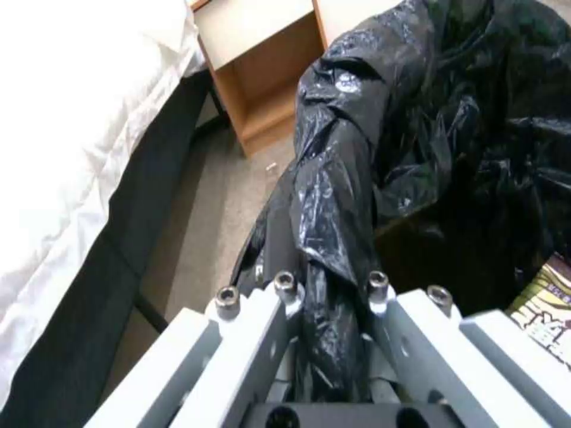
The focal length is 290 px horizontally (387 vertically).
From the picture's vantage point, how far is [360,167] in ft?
0.371

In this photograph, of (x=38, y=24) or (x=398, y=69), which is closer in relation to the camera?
(x=398, y=69)

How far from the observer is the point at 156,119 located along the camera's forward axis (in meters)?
0.757

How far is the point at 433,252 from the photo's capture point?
212 millimetres

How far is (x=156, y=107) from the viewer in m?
0.713

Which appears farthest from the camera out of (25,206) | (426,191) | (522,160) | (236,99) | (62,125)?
(236,99)

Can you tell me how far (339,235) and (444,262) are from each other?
15.6cm

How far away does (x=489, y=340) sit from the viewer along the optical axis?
0.070 meters

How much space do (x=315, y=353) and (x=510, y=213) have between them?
0.193m

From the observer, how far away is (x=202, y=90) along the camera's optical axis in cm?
114.1

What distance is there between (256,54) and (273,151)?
0.394 m

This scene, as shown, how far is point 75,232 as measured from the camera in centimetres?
40.4

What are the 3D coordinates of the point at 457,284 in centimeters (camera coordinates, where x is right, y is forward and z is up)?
(13.1, 21.8, -4.0)

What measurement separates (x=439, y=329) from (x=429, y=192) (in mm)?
108

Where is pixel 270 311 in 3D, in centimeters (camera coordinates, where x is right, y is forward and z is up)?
(-0.4, 8.3, -2.1)

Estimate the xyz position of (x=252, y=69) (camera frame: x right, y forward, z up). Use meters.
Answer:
(-0.140, 1.287, 0.479)

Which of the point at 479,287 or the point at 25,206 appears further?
the point at 25,206

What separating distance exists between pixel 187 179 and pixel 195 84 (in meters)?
0.321

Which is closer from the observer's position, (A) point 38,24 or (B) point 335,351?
(B) point 335,351

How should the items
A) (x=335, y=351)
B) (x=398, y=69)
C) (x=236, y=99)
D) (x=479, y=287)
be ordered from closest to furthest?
(x=335, y=351) < (x=398, y=69) < (x=479, y=287) < (x=236, y=99)

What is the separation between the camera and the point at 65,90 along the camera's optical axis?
1.450ft

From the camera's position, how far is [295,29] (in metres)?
1.215

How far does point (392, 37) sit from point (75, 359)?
0.489 meters
